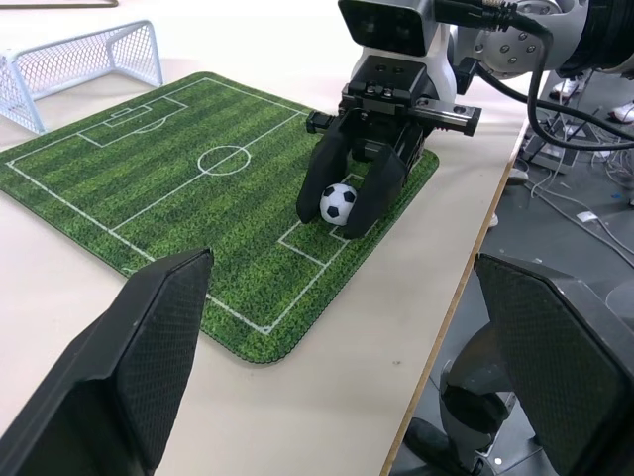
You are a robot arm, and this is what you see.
- Does the soccer ball have a width larger than 3 centimeters? Yes or no?
= No.
- Relative to where the goal is in the frame, is the soccer ball up or down?
= down
- For a robot that picked up the goal, which way would it carry it to reach the soccer ball, left or right in the frame?
= right
